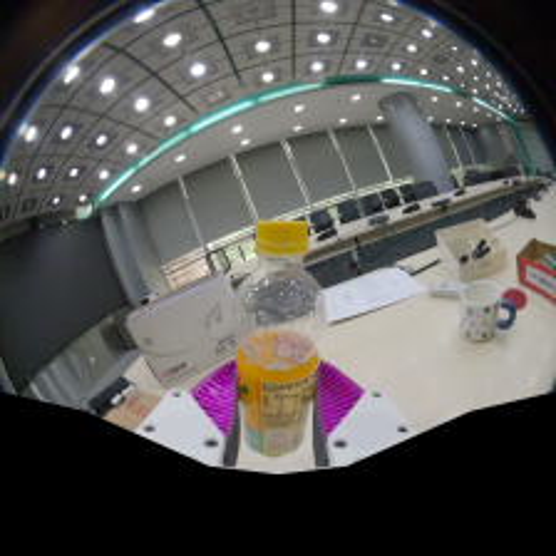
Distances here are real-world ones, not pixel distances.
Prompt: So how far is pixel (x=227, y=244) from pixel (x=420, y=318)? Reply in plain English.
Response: The distance from pixel (x=227, y=244) to pixel (x=420, y=318) is 4.87m.

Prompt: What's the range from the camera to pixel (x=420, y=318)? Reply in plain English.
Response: As far as I can tell, pixel (x=420, y=318) is 0.40m from the camera.

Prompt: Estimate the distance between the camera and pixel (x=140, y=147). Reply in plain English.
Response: Pixel (x=140, y=147) is at a depth of 2.33m.

